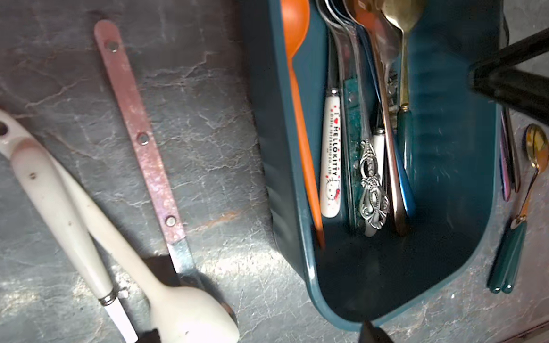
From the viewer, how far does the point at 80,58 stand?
15.6cm

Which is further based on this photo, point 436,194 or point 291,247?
point 436,194

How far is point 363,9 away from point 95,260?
8.27 inches

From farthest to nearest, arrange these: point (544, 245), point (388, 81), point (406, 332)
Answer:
point (544, 245)
point (406, 332)
point (388, 81)

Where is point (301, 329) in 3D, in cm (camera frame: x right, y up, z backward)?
(2.1, -11.7, -25.6)

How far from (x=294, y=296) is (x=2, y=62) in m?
0.223

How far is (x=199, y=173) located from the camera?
19.5 centimetres

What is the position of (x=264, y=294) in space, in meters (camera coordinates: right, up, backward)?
(-0.008, -0.084, -0.233)

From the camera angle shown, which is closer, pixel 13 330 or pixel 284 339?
pixel 13 330

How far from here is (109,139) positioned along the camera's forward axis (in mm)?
168

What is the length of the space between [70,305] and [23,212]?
55 millimetres

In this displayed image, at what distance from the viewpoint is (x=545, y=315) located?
470mm

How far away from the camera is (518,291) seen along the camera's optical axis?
421 millimetres

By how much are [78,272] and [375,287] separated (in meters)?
0.180

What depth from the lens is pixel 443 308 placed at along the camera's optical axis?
0.347 m

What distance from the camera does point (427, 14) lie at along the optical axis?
0.772 ft

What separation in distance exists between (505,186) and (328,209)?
0.253 metres

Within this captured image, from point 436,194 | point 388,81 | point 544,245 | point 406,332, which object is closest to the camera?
point 388,81

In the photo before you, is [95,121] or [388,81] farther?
[388,81]

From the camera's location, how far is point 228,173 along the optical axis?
0.205 metres

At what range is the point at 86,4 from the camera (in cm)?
15.4

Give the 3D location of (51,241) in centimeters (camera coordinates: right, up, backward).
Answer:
(-11.8, -3.5, -16.3)

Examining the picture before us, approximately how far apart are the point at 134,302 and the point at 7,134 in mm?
108
